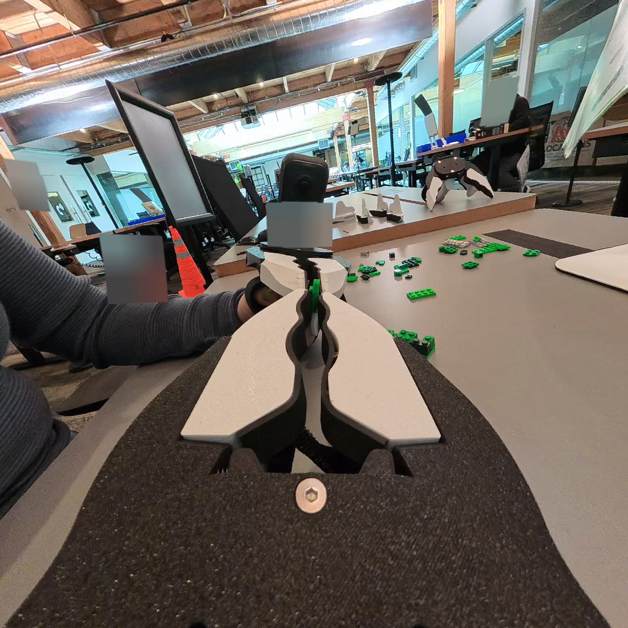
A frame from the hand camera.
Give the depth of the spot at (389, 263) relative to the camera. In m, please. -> I'd say 0.48 metres.
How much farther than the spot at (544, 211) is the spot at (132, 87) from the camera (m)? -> The spot at (132, 87) is farther by 3.44 metres.
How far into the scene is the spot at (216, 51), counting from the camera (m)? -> Close to 3.62 metres.
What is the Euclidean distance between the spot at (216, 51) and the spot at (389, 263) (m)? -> roughly 4.94 metres
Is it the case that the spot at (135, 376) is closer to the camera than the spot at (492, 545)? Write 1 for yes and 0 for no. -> 0
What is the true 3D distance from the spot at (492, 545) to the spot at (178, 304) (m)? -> Just about 0.34 metres.
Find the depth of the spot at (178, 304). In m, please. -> Its depth is about 0.32 metres.
